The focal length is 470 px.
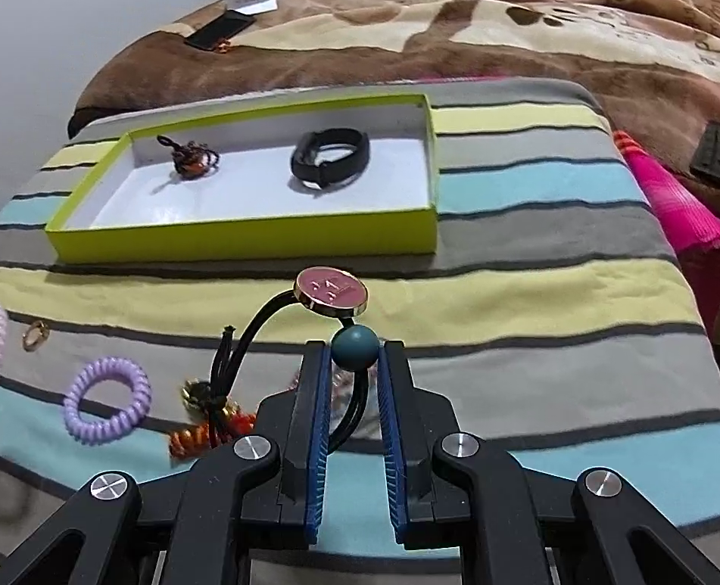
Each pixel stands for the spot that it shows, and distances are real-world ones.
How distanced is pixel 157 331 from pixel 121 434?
6.7cm

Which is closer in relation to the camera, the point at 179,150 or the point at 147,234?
the point at 147,234

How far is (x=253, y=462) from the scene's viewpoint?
0.243ft

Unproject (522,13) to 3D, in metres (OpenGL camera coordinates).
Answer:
(0.308, 0.507, -0.710)

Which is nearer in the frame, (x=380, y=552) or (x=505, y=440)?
(x=380, y=552)

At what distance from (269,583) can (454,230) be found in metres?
0.213

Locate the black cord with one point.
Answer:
(278, 322)

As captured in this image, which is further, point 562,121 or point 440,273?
point 562,121

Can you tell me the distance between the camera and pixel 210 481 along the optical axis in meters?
0.069

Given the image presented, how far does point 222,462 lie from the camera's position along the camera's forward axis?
7.4 cm

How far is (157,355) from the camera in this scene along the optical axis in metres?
0.236

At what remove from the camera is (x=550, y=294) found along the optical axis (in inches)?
8.93

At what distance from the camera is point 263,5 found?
897 millimetres

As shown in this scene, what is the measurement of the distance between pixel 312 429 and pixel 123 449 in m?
0.161

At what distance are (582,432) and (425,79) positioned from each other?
545 mm

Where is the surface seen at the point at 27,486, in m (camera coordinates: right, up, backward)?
(-0.169, -0.107, -0.181)

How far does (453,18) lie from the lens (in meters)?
0.753

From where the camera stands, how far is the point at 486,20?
724mm
